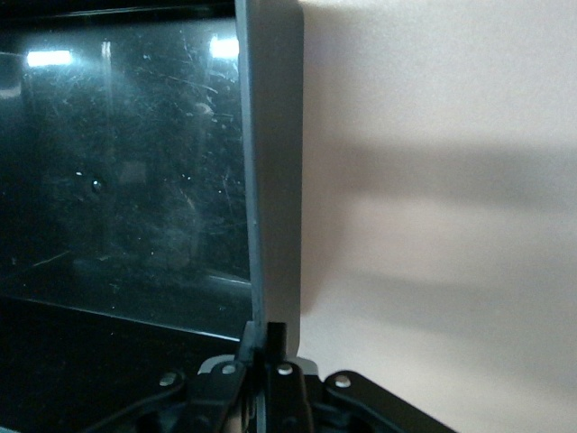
At what distance from the camera does the point at (48, 216) appear?
25.1 cm
Which is nearest the camera out of the point at (151, 186) and the point at (370, 382)?
the point at (370, 382)
What is the distance between the camera and the point at (150, 161)?
22.2 cm
Could you estimate how far the point at (136, 303) is from the camera?
25.3 cm
Depth reading at the point at (514, 216)?
19.6 cm
